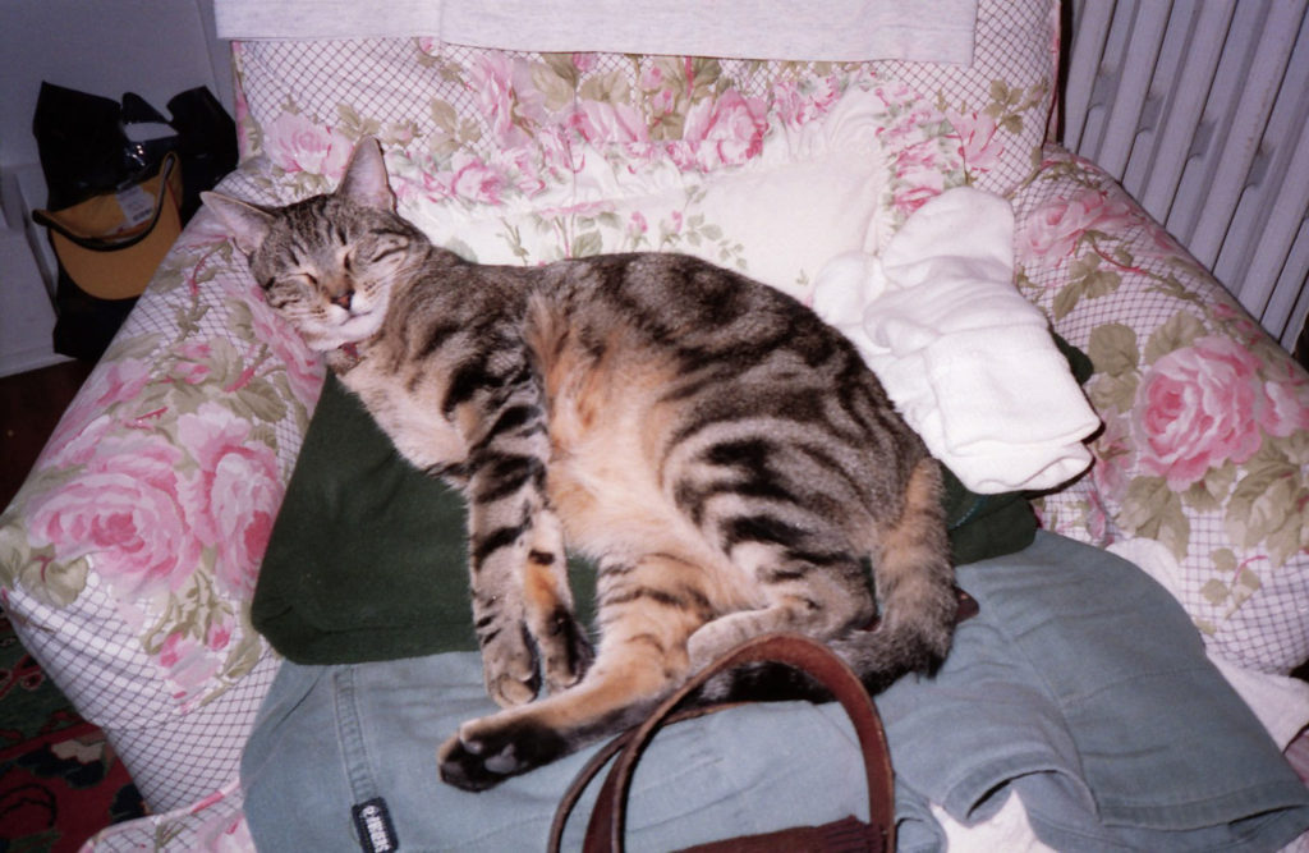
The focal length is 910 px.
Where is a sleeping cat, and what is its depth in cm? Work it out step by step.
Pixel: (619, 461)
Edge pixels: (206, 203), (944, 654)
Apparent size = √((944 − 206)² + (654 − 203)²) = 865 px
Real size ≈ 47.6 cm
Distance from the camera = focal length × real size / apparent size = 910 × 47.6 / 865 = 50.1 cm
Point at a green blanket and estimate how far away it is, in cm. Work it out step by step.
Pixel: (416, 550)
Edge pixels: (265, 556), (1030, 518)
Apparent size = √((1030 − 265)² + (556 − 518)²) = 766 px
Real size ≈ 40.3 cm
Distance from the camera = focal length × real size / apparent size = 910 × 40.3 / 766 = 47.9 cm
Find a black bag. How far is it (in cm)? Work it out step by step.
Pixel: (122, 184)
Edge pixels: (64, 353), (187, 91)
Apparent size = √((187 − 64)² + (353 − 91)²) = 289 px
Real size ≈ 28.2 cm
Distance from the camera = focal length × real size / apparent size = 910 × 28.2 / 289 = 88.8 cm
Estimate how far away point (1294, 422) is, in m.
0.45
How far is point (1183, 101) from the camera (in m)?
0.73
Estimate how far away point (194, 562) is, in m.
0.42
